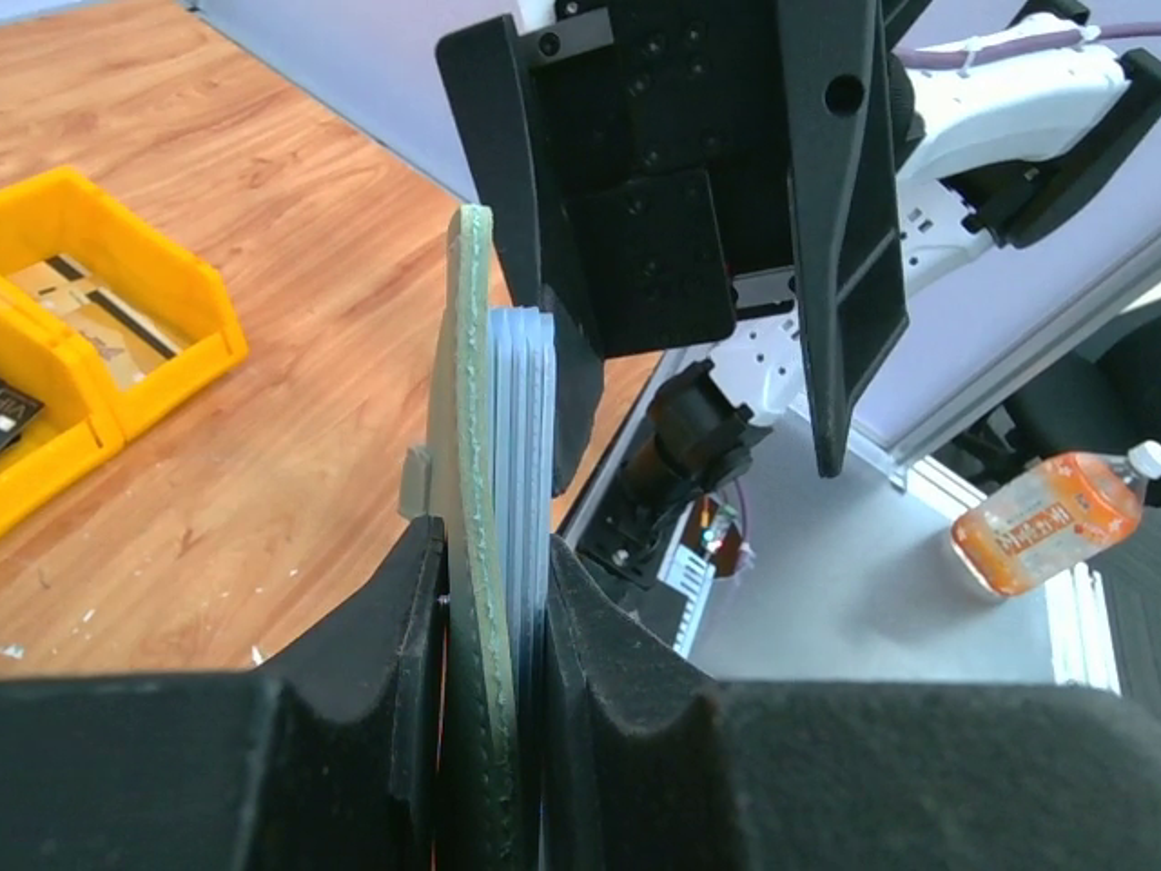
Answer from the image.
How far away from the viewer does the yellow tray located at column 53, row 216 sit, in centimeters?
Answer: About 56.9 cm from the camera.
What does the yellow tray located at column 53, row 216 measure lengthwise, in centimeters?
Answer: About 18.7 cm.
